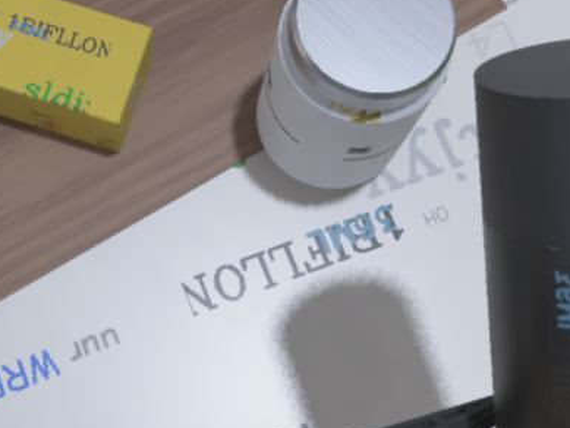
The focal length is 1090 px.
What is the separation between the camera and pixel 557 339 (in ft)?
0.974

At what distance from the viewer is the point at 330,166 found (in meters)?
0.493

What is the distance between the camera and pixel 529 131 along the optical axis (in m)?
0.280

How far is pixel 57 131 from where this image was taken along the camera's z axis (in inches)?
20.35

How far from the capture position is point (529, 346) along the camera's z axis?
0.997 feet

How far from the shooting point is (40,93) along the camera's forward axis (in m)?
0.483

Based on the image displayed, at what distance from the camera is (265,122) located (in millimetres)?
504

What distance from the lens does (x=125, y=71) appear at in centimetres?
49.1
